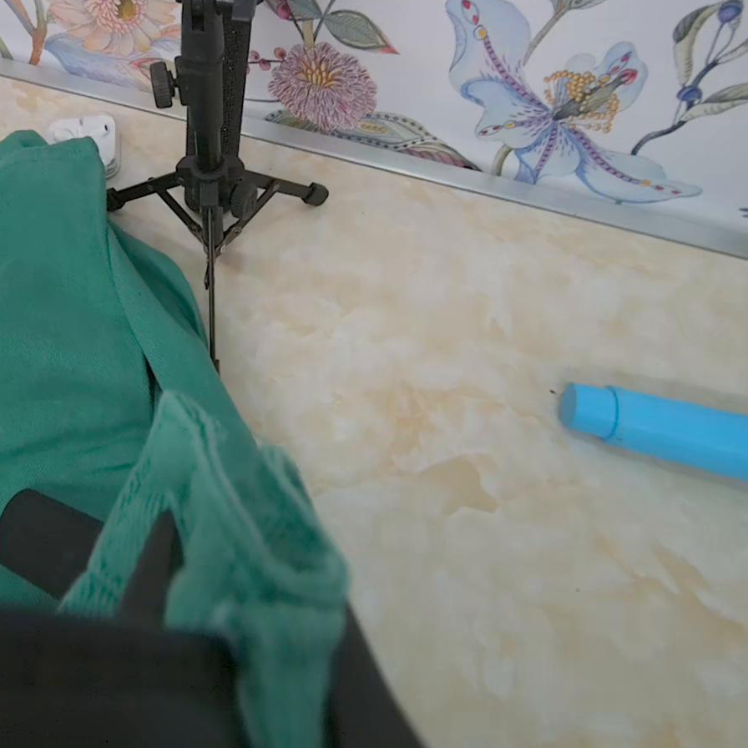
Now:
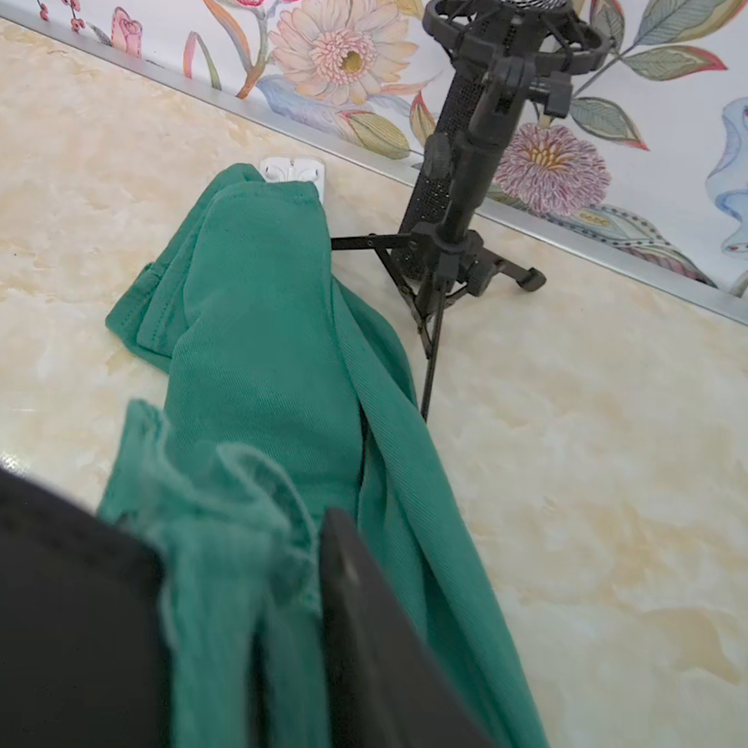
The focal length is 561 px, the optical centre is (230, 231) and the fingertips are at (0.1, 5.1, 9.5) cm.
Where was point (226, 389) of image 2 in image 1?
[5, 366]
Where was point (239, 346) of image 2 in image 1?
[17, 319]
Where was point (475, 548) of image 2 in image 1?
[265, 458]
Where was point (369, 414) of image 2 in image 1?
[150, 356]
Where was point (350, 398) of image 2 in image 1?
[133, 345]
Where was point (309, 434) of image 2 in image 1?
[95, 390]
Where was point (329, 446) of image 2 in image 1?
[116, 396]
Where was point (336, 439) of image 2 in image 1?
[122, 388]
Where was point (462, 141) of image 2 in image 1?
[179, 66]
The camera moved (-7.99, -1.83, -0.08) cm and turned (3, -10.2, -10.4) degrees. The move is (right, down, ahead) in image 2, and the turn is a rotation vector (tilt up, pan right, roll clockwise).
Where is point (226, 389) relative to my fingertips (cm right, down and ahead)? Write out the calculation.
Same point in image 1: (5, 366)
Lens distortion: small
Corrected for the turn = (5, 366) rotated by (-3, 10.2, 10.4) degrees = (90, 356)
Disparity in x = 90 - 226 = -136 px
Pixels from centre = 90 - 230 = -140 px
Depth = (focal length × move right - pixels from centre × move ahead) / disparity = (561 × (-7.99) - (-140) × (-0.08)) / (-136) = (-4482.39 - 11.2) / (-136) = -4493.59 / (-136) = 33.0 cm
Right of the camera ≈ -0.2 cm
Down from the camera ≈ 8.7 cm
From the fingertips = (right, down, depth) - fingertips = (-0.2, 8.7, 33.0) - (0.1, 5.1, 9.5) = (-0.3, 3.6, 23.5) cm
Between the fingers? no
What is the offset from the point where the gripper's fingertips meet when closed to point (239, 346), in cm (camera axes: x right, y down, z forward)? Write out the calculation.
Same point in image 1: (17, 319)
Lens distortion: small
Corrected for the turn = (17, 319) rotated by (-3, 10.2, 10.4) degrees = (109, 314)
Disparity in x = 109 - 239 = -130 px
Pixels from centre = 109 - 230 = -121 px
Depth = (focal length × move right - pixels from centre × move ahead) / disparity = (561 × (-7.99) - (-121) × (-0.08)) / (-130) = (-4482.39 - 9.68) / (-130) = -4492.07 / (-130) = 34.6 cm
Right of the camera ≈ 0.5 cm
Down from the camera ≈ 6.6 cm
From the fingertips = (right, down, depth) - fingertips = (0.5, 6.6, 34.6) - (0.1, 5.1, 9.5) = (0.4, 1.5, 25.1) cm
Between the fingers? no
